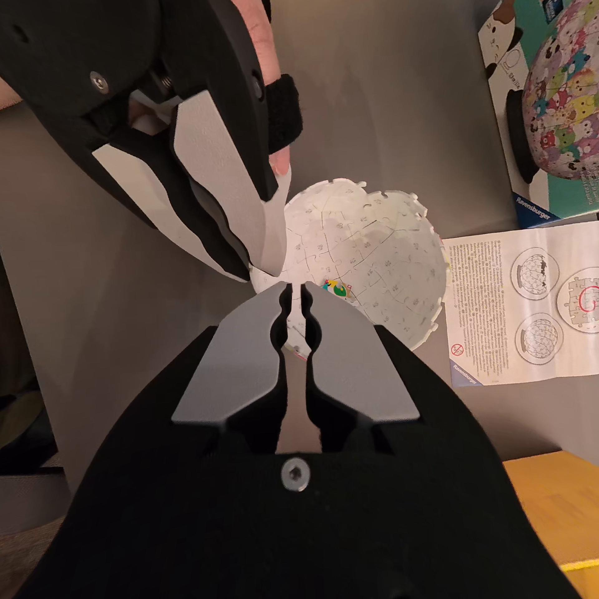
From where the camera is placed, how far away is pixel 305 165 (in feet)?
0.80

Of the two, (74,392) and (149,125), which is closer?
(149,125)

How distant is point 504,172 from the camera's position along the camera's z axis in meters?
0.24

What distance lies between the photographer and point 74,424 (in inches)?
9.96

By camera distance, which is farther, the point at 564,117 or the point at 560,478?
the point at 560,478

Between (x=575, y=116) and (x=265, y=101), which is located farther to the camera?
(x=575, y=116)

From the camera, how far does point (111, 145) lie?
10.3 cm

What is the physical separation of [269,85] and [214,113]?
0.098 ft

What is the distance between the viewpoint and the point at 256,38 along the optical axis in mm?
94

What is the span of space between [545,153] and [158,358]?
391 mm

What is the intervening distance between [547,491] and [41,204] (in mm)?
521

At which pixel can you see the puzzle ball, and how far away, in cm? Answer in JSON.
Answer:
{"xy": [366, 256], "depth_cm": 21.6}

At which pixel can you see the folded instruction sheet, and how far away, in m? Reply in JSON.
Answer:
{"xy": [525, 304], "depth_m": 0.247}

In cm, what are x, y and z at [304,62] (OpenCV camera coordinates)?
(0.5, -22.7, 24.0)

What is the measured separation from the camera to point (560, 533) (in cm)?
17.2

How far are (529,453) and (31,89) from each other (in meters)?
0.43

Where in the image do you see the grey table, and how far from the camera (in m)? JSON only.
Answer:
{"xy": [405, 97], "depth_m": 0.242}

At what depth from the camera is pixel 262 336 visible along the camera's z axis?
0.09 meters

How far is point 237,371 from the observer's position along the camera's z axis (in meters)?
0.08

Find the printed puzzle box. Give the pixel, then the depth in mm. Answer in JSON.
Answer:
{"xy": [551, 107], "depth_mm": 195}

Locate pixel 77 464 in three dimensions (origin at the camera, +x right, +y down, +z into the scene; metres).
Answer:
(-0.225, 0.167, 0.255)
